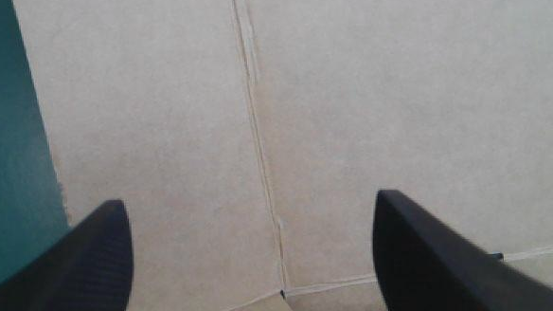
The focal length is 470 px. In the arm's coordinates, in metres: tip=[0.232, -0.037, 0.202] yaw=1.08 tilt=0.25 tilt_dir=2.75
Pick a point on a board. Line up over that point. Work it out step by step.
Board: pixel (250, 82)
Going straight down, the gripper lands at: (255, 136)
Offset right in the picture ~ -0.002 m
Offset up in the picture ~ 0.029 m
Picture right, in the arm's axes = (cos(yaw), sin(yaw)) = (cos(1.08), sin(1.08)) = (0.471, 0.882)
Picture up, in the arm's axes = (-sin(yaw), cos(yaw)) = (-0.882, 0.471)
Move = offset right * picture right + offset up * picture up = -0.002 * (0.471, 0.882) + 0.029 * (-0.882, 0.471) = (-0.027, 0.012) m
Goal = tip + move = (0.232, -0.037) + (-0.027, 0.012) = (0.205, -0.025) m
Distance to move = sqrt((-0.027)**2 + 0.012**2) = 0.030 m
Lined up before moving (within 0.02 m)? 0.030 >= 0.02, so no
